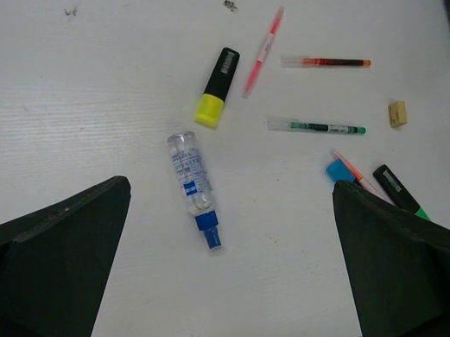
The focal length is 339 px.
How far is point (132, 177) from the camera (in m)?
0.365
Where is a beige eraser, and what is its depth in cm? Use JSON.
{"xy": [398, 114], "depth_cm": 46.9}
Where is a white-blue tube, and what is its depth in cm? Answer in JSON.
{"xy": [192, 186], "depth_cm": 35.4}
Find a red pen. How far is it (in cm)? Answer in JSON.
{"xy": [325, 62], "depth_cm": 47.2}
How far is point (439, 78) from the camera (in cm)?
53.4
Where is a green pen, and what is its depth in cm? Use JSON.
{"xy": [316, 126], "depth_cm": 43.9}
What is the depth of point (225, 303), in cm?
36.0
